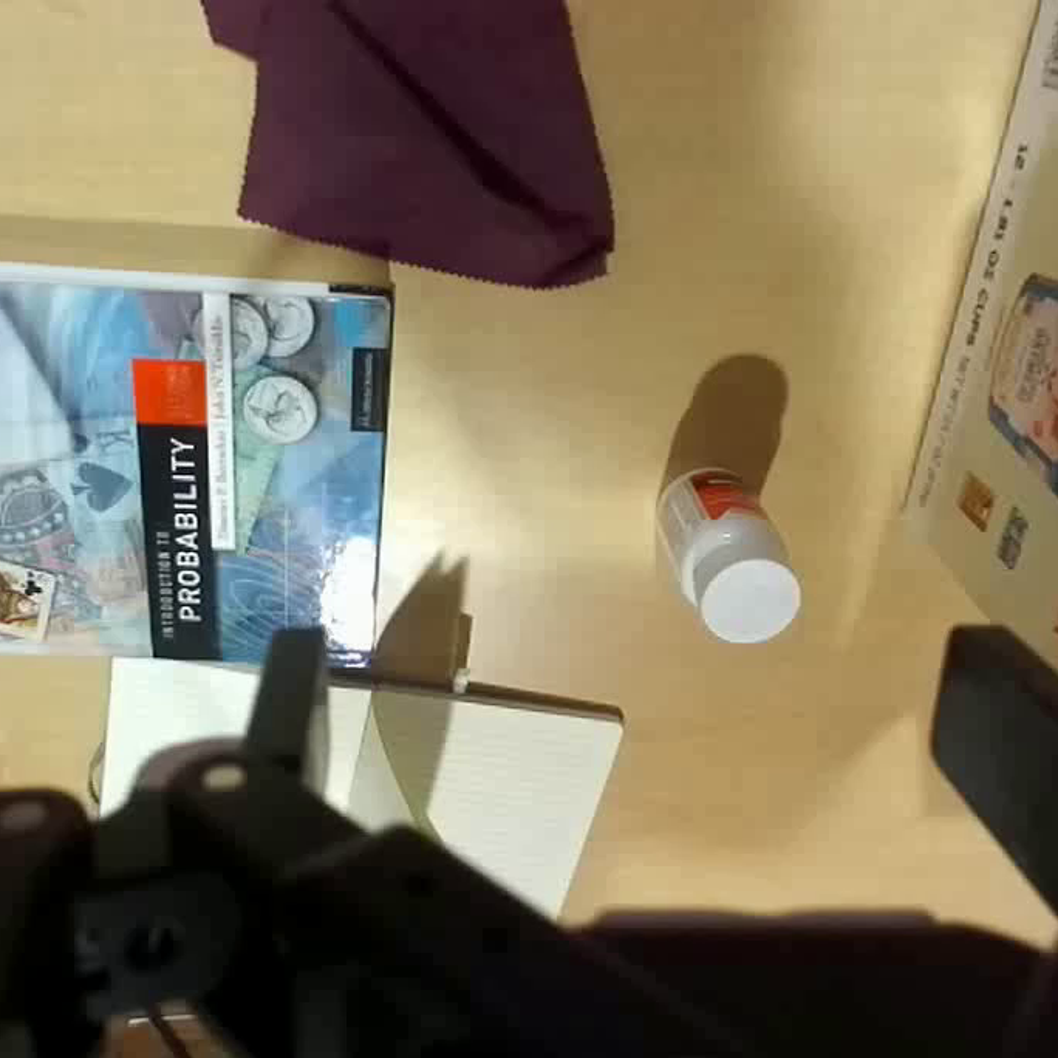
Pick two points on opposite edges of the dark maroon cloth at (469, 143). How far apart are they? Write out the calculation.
True size ≈ 14.8 cm
Endpoints: (249, 143), (596, 143)
Apparent size = 596 - 249 = 347 px
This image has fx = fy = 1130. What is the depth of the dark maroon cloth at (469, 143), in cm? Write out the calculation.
Distance from the camera = focal length * true size / apparent size = 1130 * 14.8 / 347 = 48.2 cm
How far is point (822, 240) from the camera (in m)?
0.51
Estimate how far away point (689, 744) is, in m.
0.65
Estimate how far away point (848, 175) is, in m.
0.50
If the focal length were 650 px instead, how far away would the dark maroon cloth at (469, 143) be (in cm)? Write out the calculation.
Distance from the camera = focal length * true size / apparent size = 650 * 14.8 / 347 = 27.7 cm
